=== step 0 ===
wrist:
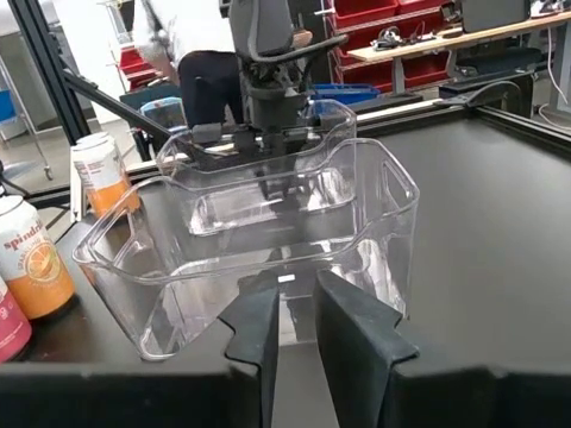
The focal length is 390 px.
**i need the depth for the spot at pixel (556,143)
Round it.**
0.55 meters

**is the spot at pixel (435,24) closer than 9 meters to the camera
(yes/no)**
Yes

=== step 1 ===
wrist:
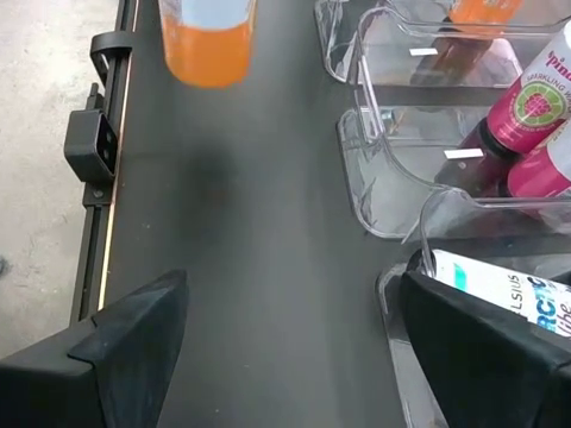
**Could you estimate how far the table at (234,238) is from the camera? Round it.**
0.33 meters

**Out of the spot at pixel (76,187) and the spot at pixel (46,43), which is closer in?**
The spot at pixel (76,187)

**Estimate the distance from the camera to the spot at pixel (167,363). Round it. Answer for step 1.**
0.09 meters

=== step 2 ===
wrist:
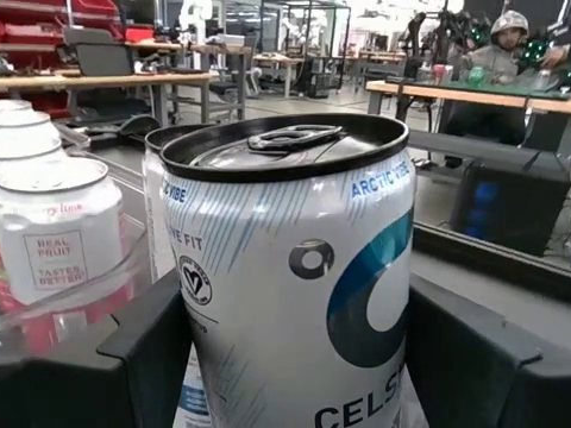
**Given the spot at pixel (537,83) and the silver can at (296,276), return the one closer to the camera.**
The silver can at (296,276)

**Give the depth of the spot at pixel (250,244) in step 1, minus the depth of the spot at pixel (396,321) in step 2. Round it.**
0.25 meters

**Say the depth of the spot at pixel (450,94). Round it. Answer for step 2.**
2.26 meters

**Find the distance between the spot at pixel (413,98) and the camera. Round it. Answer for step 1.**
0.43 meters

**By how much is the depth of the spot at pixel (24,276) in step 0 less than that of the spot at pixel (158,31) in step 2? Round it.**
3.86 meters

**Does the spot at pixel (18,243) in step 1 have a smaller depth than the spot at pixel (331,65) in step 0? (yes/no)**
Yes

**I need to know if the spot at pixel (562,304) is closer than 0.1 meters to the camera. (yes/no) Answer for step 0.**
No

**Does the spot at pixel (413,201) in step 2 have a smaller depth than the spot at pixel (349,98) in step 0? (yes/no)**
Yes

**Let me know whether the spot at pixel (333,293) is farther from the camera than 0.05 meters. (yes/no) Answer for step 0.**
Yes

